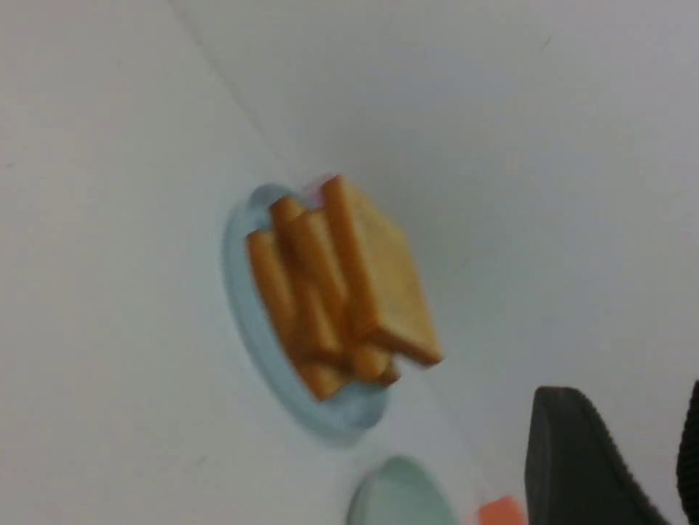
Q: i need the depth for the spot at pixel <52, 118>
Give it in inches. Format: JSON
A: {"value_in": 13.7}
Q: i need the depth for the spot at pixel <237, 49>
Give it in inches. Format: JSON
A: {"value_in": 21.9}
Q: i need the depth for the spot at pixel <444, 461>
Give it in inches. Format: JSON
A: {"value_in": 24.3}
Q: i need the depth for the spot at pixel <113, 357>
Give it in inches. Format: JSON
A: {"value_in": 12.1}
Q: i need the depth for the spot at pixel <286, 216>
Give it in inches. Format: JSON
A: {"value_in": 18.5}
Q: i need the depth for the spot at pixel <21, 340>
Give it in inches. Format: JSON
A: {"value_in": 10.5}
